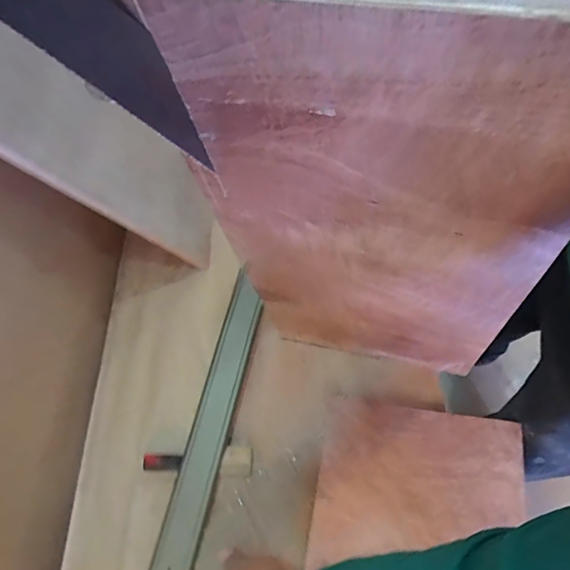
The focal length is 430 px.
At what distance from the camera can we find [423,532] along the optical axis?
0.594 metres

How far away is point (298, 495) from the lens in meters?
0.656

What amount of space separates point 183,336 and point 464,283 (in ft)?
1.817

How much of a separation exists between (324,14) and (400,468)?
609 millimetres

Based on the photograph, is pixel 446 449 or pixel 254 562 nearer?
pixel 254 562

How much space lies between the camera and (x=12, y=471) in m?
0.699

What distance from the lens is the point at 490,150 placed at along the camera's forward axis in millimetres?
276

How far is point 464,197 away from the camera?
0.320 meters

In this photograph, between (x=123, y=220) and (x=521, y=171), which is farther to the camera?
(x=123, y=220)

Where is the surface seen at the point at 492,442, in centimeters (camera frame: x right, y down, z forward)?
(32.8, 24.9, 62.4)

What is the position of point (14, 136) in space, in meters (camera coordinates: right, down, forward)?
(-0.332, -0.184, 0.590)

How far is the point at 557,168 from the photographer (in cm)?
27.0

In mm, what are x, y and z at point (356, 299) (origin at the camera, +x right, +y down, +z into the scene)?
(97, 20, 549)

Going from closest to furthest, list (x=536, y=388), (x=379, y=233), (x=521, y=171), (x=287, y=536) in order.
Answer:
(x=521, y=171) → (x=379, y=233) → (x=287, y=536) → (x=536, y=388)

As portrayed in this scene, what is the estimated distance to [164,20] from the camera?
0.865ft

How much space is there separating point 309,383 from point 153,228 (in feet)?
1.276

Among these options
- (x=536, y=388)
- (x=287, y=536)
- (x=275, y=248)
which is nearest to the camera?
(x=275, y=248)

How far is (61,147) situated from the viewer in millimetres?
624

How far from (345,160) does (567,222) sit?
0.181m

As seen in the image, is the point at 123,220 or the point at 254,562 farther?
the point at 123,220

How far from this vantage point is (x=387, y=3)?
0.216m

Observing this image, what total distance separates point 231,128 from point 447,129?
0.518ft

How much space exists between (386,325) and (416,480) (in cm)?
25.0
